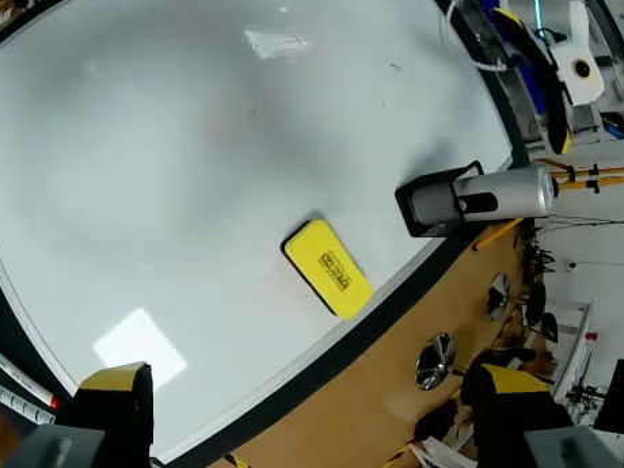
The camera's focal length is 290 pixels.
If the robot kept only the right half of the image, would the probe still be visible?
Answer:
Yes.
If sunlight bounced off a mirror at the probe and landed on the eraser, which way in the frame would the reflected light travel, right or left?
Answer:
Left.
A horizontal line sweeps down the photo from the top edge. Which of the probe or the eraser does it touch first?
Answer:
The probe.
